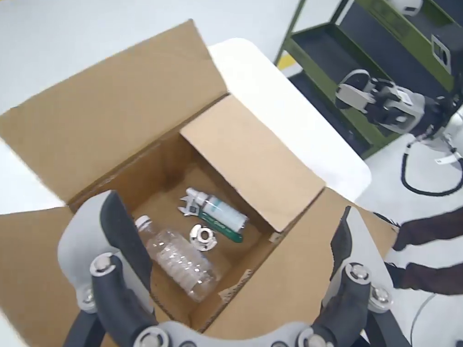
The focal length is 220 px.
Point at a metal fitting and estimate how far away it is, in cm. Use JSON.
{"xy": [203, 236], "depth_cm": 44.4}
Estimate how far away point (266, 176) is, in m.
0.345
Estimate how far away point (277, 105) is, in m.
0.607
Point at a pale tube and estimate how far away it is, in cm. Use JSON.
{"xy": [221, 212], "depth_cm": 44.3}
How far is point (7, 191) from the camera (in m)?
0.390
